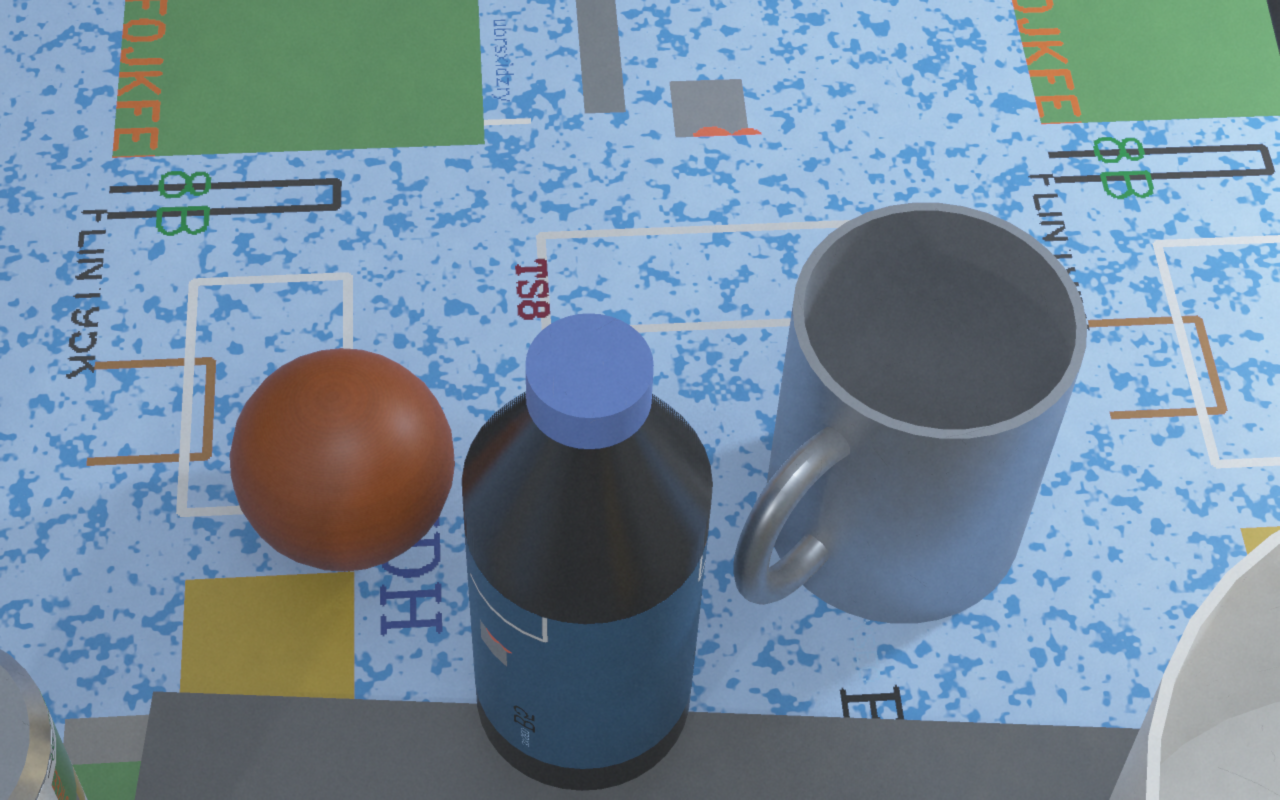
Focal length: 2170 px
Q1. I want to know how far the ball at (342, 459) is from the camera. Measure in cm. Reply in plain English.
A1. Maybe 62 cm.

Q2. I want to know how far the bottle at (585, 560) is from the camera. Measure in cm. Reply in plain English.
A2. Maybe 53 cm.

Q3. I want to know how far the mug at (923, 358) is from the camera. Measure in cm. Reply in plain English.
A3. Maybe 68 cm.

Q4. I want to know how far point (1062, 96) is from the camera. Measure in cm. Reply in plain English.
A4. Maybe 79 cm.

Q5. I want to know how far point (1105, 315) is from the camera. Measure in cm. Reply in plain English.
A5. Maybe 73 cm.

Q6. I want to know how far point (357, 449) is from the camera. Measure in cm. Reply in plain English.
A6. Maybe 62 cm.

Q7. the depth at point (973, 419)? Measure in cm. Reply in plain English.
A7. Roughly 69 cm.

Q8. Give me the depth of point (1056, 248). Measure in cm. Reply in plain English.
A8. Its depth is about 75 cm.

